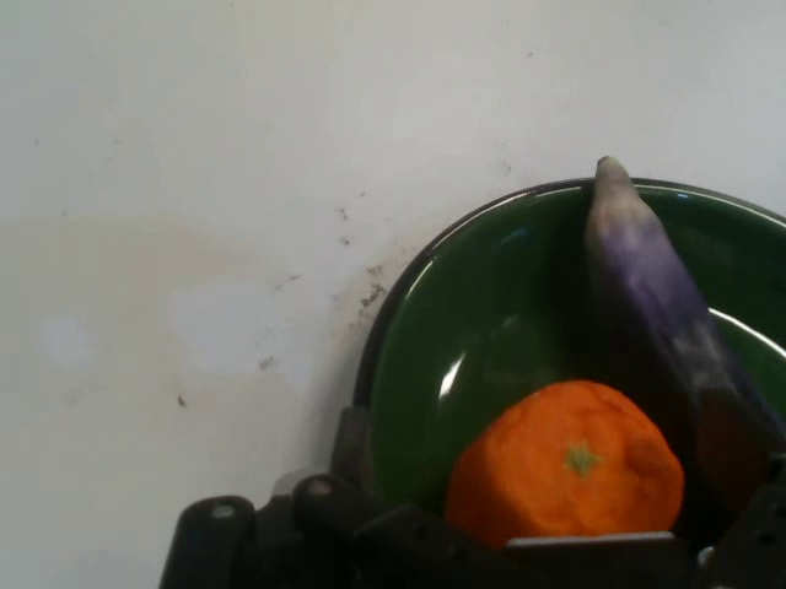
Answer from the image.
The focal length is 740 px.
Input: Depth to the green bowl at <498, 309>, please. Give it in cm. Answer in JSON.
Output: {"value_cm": 27.4}
